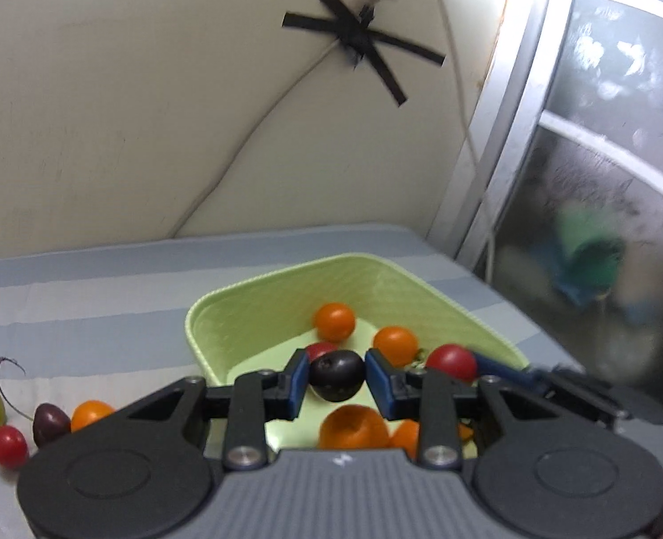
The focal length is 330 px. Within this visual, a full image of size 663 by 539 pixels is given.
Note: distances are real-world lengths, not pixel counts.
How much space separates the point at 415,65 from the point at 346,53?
0.353 ft

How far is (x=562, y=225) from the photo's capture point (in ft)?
1.354

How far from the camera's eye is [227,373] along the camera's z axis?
197mm

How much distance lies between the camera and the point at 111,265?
27.4 centimetres

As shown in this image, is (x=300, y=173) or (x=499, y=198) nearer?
(x=300, y=173)

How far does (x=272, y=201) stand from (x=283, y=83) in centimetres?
14.1

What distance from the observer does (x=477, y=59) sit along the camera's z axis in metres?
0.400

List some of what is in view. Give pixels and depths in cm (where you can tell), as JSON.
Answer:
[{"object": "red tomato", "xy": [8, 447]}, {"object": "orange tomato", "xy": [89, 412], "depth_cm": 11.7}, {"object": "light green tray", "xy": [289, 294], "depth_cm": 22.7}, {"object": "dark purple grape", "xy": [337, 374], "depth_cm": 12.8}]

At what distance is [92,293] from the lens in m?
0.232

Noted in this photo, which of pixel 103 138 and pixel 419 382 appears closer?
pixel 419 382

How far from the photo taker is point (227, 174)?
0.342 meters

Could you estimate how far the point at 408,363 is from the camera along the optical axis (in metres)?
0.226

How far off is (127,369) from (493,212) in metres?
0.538

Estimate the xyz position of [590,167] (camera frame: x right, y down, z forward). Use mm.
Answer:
(371, -151, 354)

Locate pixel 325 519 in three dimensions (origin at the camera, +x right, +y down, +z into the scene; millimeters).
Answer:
(-1, 40, 42)

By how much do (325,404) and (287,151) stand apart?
278mm

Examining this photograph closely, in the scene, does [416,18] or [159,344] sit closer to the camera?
[159,344]

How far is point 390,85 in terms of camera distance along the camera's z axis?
1.209ft
